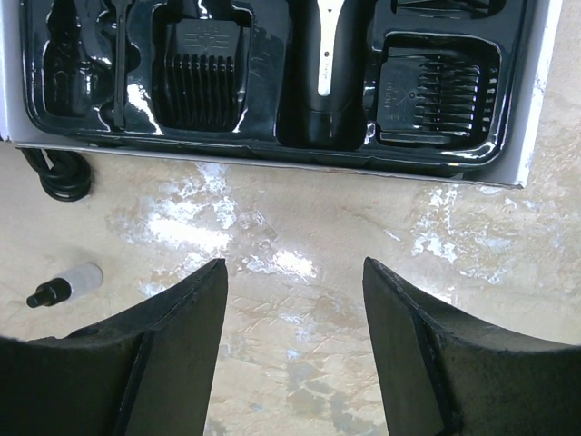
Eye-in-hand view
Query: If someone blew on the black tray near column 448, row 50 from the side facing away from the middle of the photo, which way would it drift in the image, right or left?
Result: left
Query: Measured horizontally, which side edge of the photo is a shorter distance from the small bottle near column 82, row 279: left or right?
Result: left
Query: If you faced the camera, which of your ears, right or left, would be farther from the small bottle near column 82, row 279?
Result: left
